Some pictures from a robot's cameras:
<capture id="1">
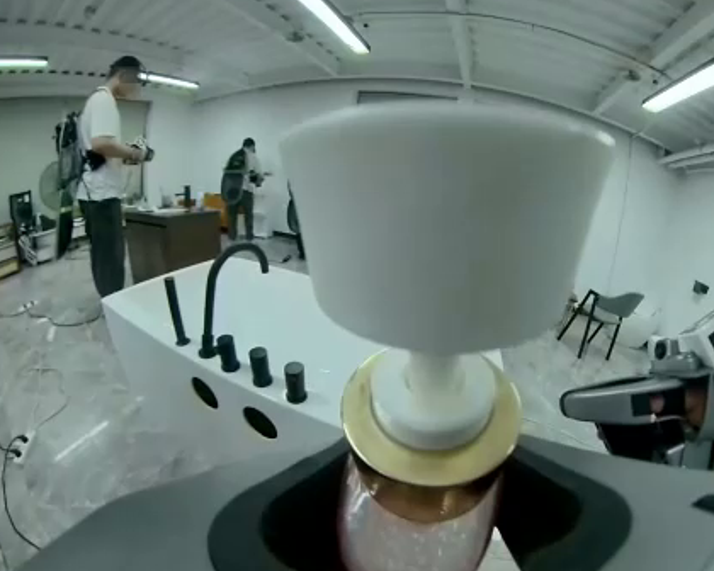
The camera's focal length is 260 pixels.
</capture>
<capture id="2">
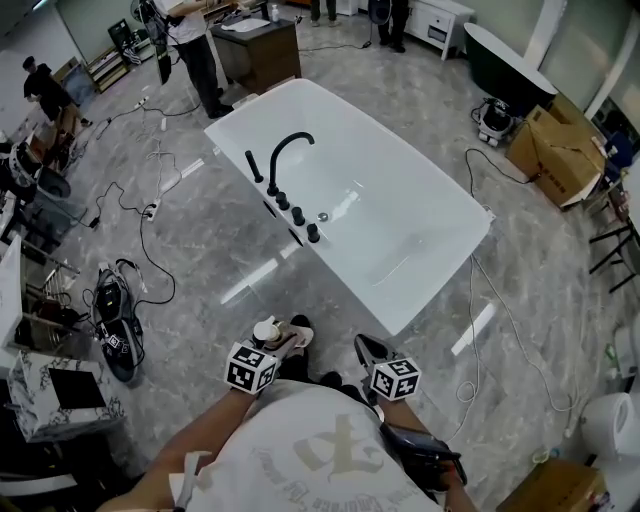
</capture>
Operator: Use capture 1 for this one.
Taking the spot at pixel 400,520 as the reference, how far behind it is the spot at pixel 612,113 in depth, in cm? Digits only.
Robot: 192.8
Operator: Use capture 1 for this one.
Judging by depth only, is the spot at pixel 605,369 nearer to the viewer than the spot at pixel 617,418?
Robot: No
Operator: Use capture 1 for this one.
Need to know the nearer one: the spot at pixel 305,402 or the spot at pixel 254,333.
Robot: spot at pixel 305,402
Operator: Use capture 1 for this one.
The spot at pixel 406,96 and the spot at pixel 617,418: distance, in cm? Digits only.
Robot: 444.8
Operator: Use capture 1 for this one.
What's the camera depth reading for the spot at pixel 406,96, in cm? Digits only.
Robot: 340.6
